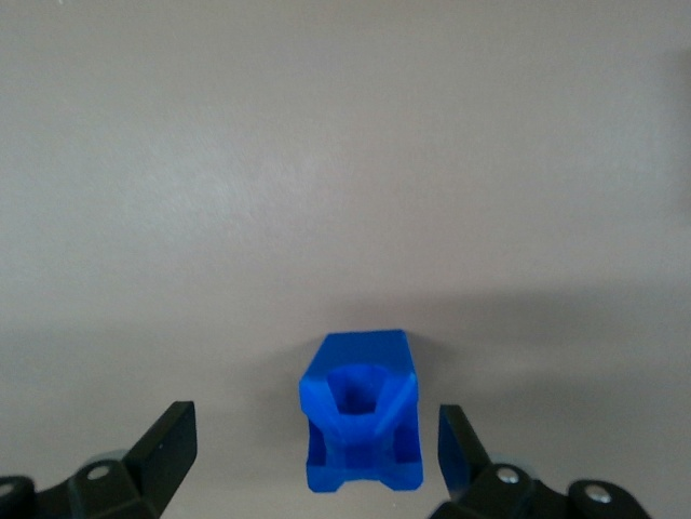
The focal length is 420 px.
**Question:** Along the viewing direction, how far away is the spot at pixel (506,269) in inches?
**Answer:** Approx. 9.1 inches

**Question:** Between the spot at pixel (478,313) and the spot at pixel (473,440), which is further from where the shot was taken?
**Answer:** The spot at pixel (478,313)

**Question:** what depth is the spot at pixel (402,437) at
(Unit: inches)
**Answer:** Approx. 6.1 inches

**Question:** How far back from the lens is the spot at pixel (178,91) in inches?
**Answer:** Approx. 9.4 inches

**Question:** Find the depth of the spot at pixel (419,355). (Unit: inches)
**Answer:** Approx. 9.3 inches

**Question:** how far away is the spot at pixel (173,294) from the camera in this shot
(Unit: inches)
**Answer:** Approx. 9.6 inches

